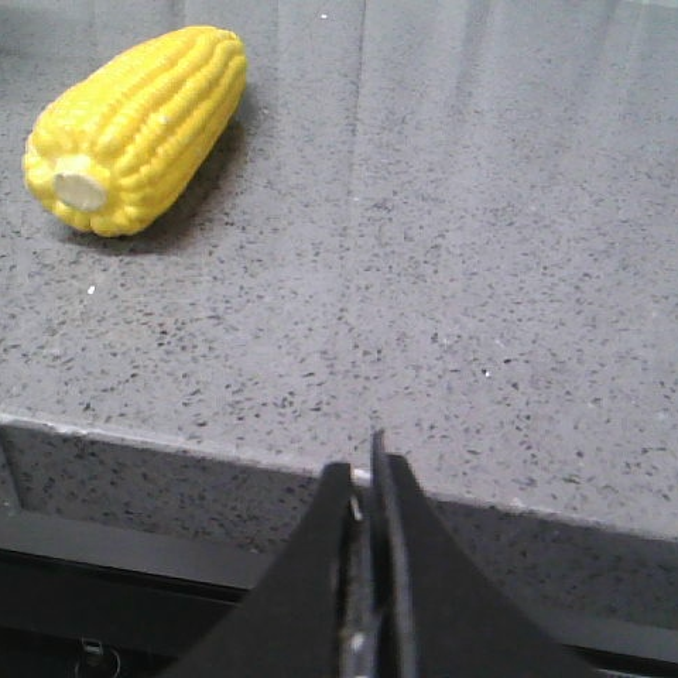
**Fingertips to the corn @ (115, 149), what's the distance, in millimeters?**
163

